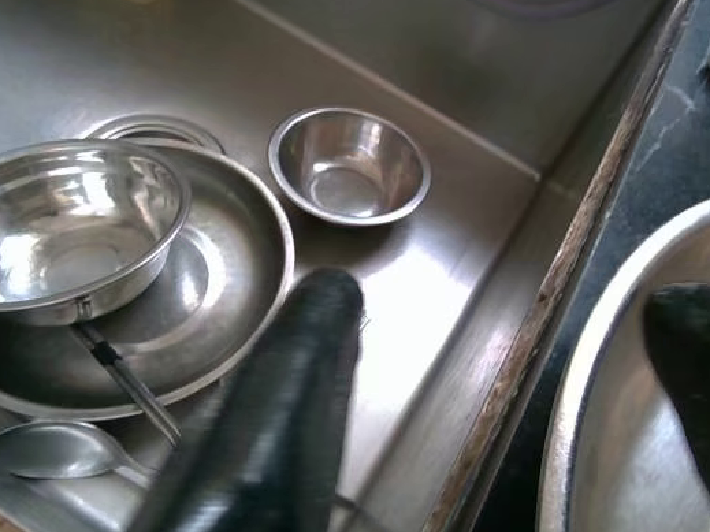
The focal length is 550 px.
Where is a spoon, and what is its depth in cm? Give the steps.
Position in the image: (40, 449)
Opposite edges: (68, 478), (72, 422)
Size in the image = √((72 − 68)² + (478 − 422)²) = 56 px
Physical size ≈ 2.8 cm
Depth = focal length × physical size ÷ size in the image = 550 × 2.8 ÷ 56 = 27.5 cm
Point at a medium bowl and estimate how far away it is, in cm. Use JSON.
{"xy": [75, 229], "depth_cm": 33.8}
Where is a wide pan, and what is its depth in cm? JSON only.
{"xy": [225, 297], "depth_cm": 34.2}
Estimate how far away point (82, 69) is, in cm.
42.7
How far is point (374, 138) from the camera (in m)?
0.426
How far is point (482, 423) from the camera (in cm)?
12.1
